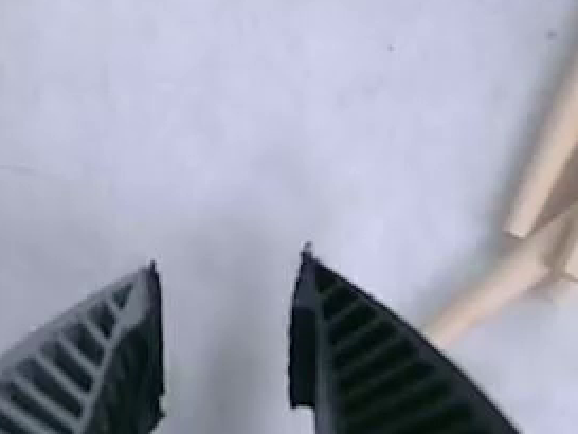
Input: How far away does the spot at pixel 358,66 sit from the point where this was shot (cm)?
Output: 15.3cm.
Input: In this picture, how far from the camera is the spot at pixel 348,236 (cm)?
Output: 15.2cm.
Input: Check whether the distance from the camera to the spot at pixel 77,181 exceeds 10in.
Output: No.
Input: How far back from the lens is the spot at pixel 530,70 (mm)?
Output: 149mm.
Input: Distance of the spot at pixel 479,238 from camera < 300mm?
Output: Yes.
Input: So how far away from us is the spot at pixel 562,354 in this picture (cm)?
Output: 14.7cm.
